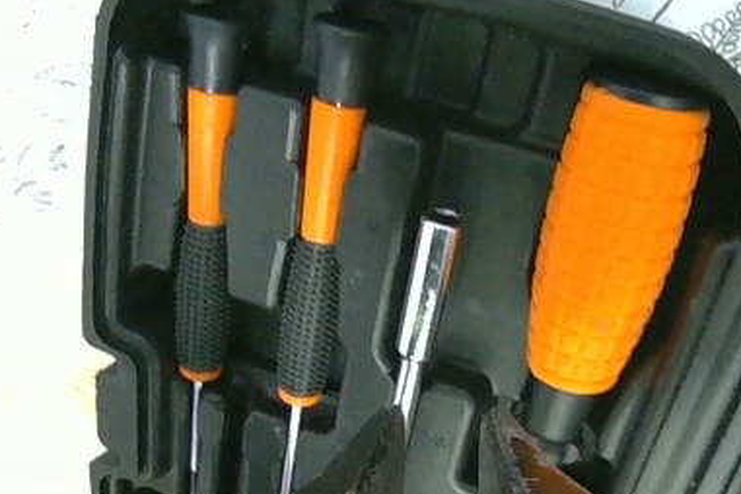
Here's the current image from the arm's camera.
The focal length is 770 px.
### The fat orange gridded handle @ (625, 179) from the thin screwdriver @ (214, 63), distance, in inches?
3.5

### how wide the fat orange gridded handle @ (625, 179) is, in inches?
1.0

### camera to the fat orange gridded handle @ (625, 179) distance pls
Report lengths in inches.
5.3

